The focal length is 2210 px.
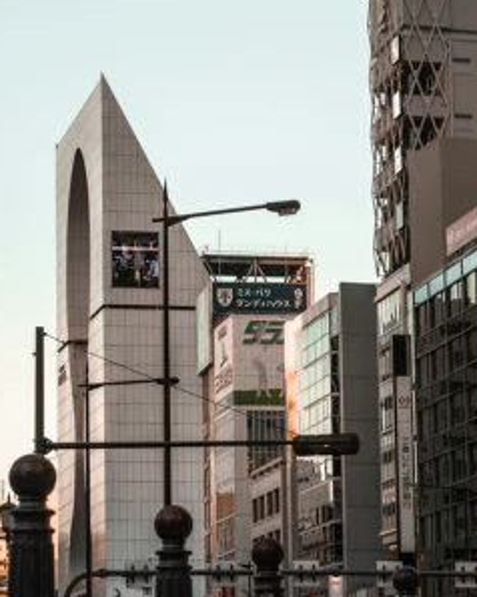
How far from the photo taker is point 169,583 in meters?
10.6

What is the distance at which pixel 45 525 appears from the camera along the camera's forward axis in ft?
28.9

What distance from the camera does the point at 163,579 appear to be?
1068cm

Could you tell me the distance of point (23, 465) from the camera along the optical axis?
9.04 m
